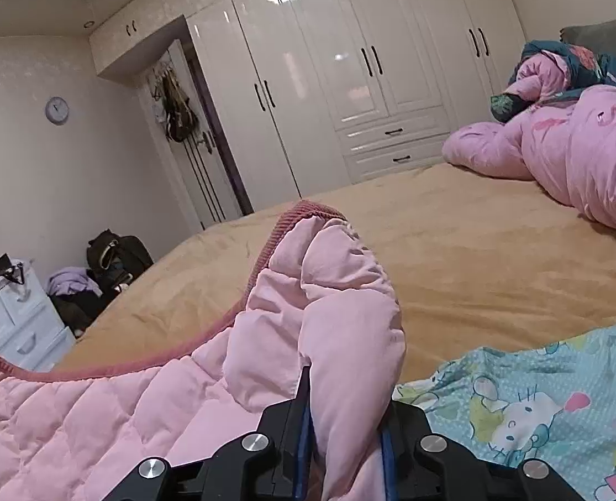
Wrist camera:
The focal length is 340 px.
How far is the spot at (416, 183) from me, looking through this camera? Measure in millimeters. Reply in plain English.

Seen from the camera, the spot at (416, 183) lies at a depth of 1212 mm.

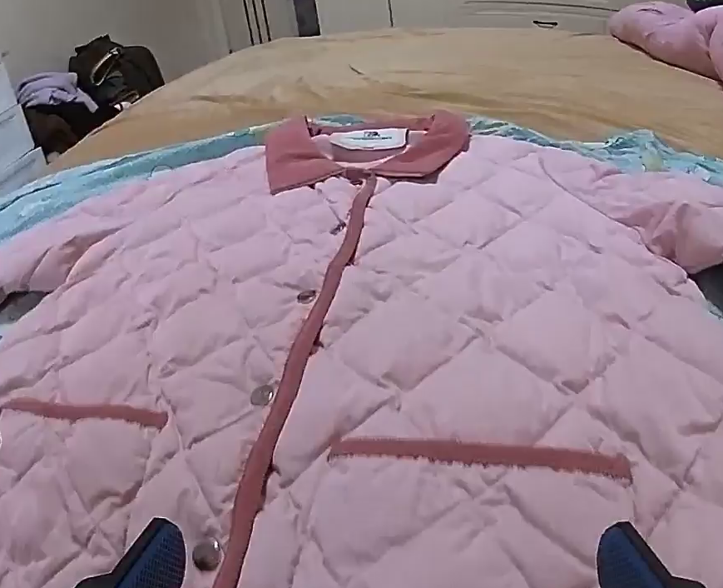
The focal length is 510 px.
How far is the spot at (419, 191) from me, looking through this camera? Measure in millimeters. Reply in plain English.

Seen from the camera, the spot at (419, 191) lies at a depth of 474 mm.

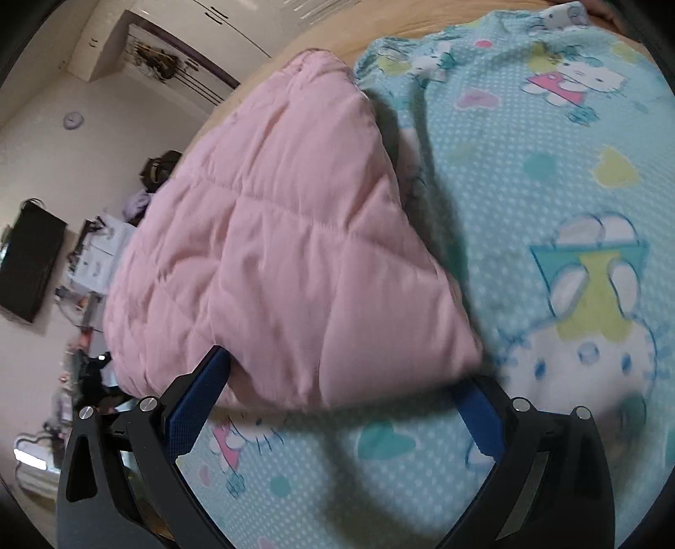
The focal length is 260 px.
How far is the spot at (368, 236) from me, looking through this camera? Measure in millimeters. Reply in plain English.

Seen from the camera, the spot at (368, 236) lies at a depth of 89 mm.

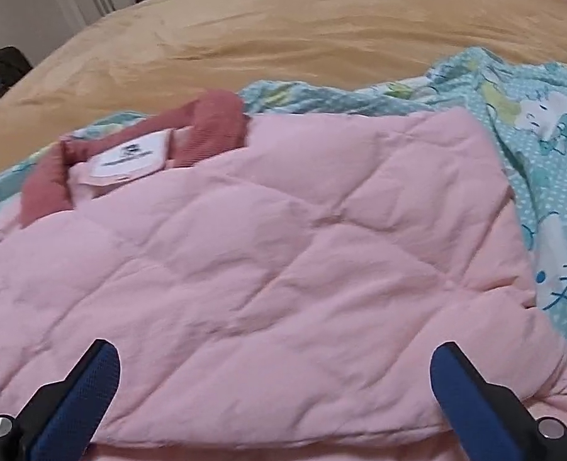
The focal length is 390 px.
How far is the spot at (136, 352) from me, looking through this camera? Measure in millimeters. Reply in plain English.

Seen from the camera, the spot at (136, 352) lies at a depth of 163 mm.

